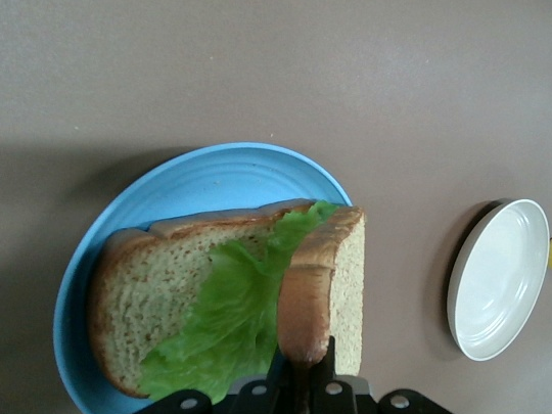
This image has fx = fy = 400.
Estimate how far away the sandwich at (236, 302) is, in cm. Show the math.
True size ~ 15.0 cm
Endpoints: (87, 325), (361, 284)
Apparent size = sqrt((361 - 87)**2 + (325 - 284)**2) = 277 px
Depth = focal length * true size / apparent size = 400 * 15.0 / 277 = 21.7 cm
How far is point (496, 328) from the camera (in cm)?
50.4
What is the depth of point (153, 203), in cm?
22.1
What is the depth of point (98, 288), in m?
0.21
